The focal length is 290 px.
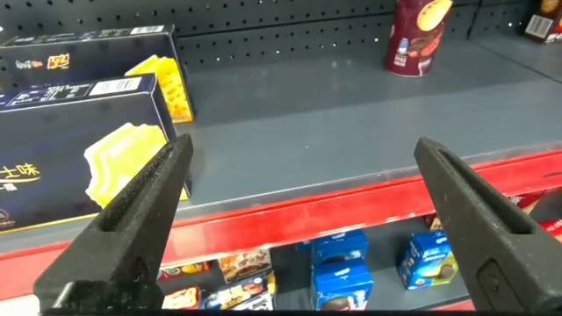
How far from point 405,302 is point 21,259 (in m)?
0.59

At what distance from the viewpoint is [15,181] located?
0.21 meters

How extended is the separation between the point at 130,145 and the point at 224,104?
185 mm

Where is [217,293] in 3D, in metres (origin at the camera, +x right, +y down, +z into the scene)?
(-0.103, 0.207, 0.453)

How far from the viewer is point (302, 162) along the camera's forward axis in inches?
11.66

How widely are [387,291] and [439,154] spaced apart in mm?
558

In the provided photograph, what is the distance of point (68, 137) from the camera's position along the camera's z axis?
0.20m

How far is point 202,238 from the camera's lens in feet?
0.85

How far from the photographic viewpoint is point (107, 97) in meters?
0.19

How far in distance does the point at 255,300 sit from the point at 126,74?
36.0cm

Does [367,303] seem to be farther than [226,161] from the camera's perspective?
Yes

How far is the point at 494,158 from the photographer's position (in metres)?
0.30

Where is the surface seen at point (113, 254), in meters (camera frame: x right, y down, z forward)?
(-0.041, 0.022, 0.069)

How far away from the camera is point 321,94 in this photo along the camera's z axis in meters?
0.40

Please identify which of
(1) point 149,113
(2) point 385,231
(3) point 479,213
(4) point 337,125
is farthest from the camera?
(2) point 385,231

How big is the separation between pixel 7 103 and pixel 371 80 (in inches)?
15.75

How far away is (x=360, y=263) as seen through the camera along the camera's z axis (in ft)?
1.65

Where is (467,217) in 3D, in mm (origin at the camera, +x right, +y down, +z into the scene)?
(56, 17, 87)

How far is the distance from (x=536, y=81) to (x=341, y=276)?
0.42m

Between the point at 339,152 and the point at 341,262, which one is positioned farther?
the point at 341,262

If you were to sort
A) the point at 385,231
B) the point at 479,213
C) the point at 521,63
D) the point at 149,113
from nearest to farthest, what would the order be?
the point at 479,213 → the point at 149,113 → the point at 521,63 → the point at 385,231

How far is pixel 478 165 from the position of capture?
299 mm
